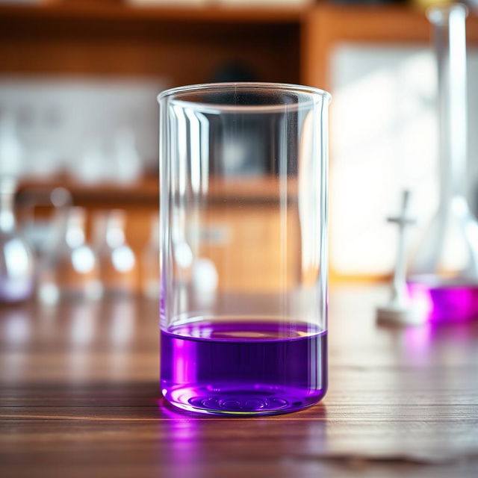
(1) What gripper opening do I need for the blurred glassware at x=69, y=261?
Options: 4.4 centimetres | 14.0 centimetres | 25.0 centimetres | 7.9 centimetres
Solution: 4.4 centimetres
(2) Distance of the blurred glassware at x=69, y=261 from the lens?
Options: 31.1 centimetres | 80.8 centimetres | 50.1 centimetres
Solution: 80.8 centimetres
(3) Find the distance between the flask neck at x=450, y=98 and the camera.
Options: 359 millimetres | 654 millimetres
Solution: 654 millimetres
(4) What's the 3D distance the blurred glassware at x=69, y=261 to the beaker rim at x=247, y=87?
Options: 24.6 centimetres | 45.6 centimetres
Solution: 45.6 centimetres
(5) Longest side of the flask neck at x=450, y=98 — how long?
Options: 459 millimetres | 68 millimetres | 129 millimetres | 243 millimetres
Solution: 129 millimetres
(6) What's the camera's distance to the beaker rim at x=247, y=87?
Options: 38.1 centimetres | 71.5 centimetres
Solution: 38.1 centimetres
